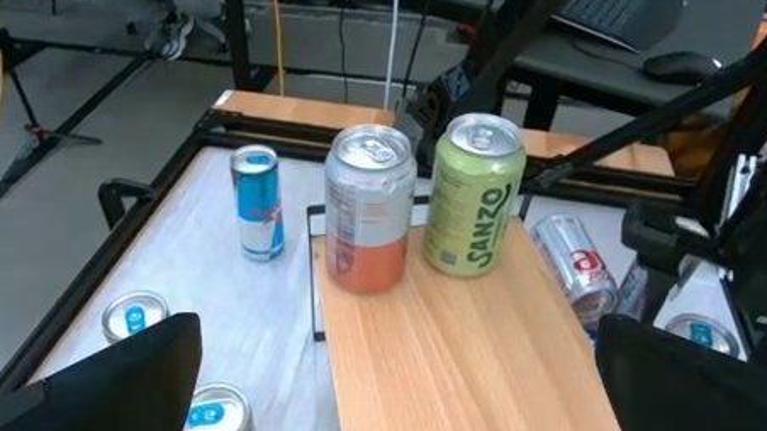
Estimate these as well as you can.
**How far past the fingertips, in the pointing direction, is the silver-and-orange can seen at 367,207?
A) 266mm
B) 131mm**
A) 266mm

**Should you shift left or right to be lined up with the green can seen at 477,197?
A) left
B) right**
B) right

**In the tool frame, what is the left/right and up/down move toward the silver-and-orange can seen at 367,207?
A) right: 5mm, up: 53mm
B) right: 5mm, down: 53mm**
B) right: 5mm, down: 53mm

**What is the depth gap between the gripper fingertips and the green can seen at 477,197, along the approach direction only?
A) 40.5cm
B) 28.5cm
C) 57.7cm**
B) 28.5cm

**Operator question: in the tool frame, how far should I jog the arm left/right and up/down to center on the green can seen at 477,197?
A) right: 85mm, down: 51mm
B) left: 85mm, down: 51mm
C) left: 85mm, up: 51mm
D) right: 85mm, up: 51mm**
A) right: 85mm, down: 51mm

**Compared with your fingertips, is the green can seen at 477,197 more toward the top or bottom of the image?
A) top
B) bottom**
A) top

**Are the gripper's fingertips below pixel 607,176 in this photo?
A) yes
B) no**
A) yes

